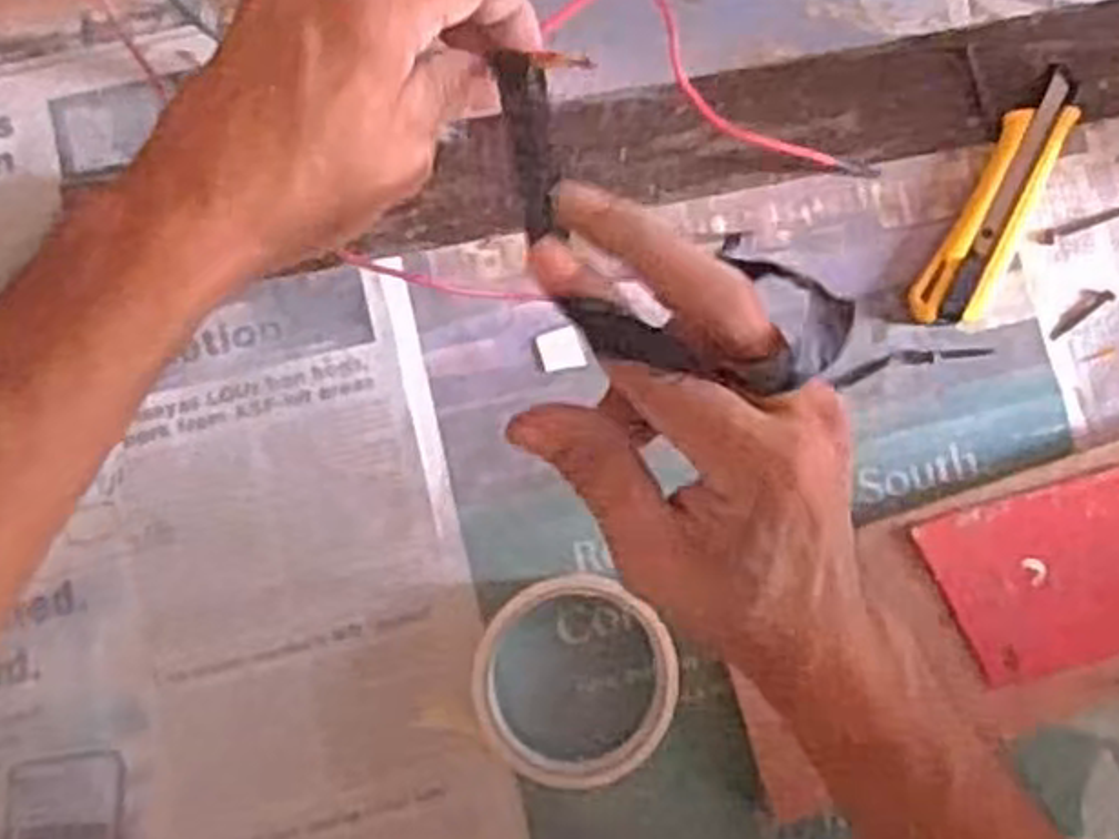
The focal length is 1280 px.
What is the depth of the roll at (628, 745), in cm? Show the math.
Edge pixels: (578, 571), (578, 794)
Actual span across the line of sight ≈ 10.1 cm
Span in pixels = 794 − 571 = 223 px
Depth = focal length × actual span / span in pixels = 1280 × 10.1 / 223 = 58.0 cm
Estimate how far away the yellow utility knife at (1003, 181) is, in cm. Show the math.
Edge pixels: (1066, 72), (923, 326)
Actual span across the line of sight ≈ 14.3 cm
Span in pixels = √((1066 − 923)² + (326 − 72)²) = 291 px
Depth = focal length × actual span / span in pixels = 1280 × 14.3 / 291 = 62.9 cm
